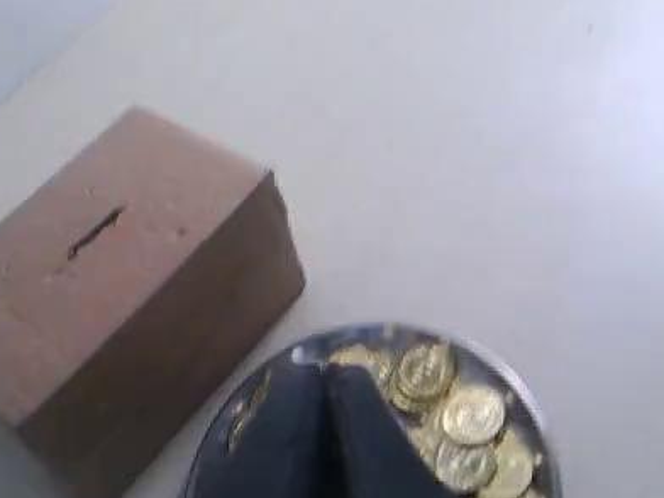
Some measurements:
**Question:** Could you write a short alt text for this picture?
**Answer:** A dark gripper reaches over a dish of gold-coloured coins beside a brownish box with a slot, on a pale surface.

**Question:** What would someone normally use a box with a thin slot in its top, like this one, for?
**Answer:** It is normally used for saving up coins by dropping them through the slot.

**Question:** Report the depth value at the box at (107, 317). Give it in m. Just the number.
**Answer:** 0.443

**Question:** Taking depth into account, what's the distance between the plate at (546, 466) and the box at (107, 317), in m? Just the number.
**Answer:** 0.242

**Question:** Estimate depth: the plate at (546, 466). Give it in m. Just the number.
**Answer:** 0.444

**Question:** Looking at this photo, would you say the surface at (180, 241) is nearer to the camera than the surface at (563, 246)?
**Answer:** yes

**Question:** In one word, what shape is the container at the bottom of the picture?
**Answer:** Round

